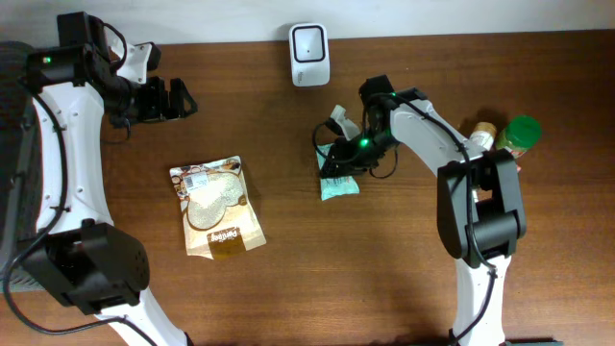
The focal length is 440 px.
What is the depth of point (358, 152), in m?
0.820
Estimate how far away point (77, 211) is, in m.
0.456
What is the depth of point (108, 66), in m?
0.580
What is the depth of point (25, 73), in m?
0.528
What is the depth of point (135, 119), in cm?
69.3
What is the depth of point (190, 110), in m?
0.744
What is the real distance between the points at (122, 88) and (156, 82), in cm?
6.1
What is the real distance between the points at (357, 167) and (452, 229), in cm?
29.4
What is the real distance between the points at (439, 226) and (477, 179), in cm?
8.0
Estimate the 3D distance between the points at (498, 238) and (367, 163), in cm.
33.2
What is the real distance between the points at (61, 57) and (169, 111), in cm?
19.5
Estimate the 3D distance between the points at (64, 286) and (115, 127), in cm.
33.8
